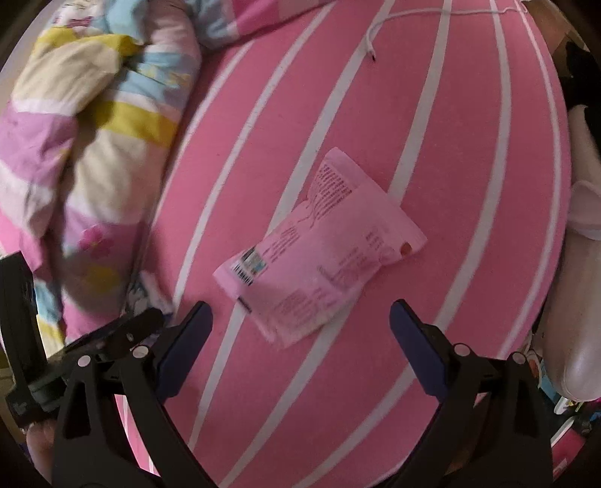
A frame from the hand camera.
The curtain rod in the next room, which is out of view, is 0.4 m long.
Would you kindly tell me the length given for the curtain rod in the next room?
The curtain rod is given as 0.4 m long.
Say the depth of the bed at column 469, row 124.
Measured from the camera, the bed at column 469, row 124 is 4.7 in away.
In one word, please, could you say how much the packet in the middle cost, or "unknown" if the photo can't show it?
Unknown
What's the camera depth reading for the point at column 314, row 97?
From where the picture was taken, the point at column 314, row 97 is about 6.2 in away.
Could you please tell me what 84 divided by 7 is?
84 divided by 7 is 12.
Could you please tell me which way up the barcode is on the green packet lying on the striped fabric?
The packet lying on the striped fabric is actually pink, not green.
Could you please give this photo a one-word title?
Packet
